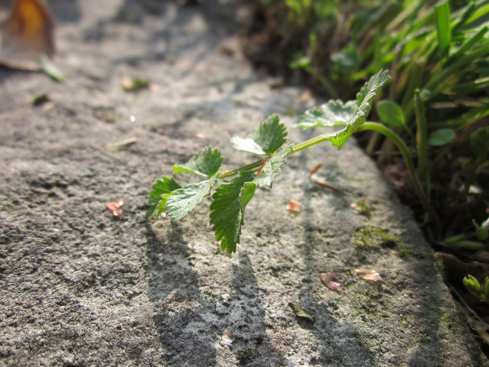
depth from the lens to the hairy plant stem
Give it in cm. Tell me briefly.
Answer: Looks like 11.3 cm.
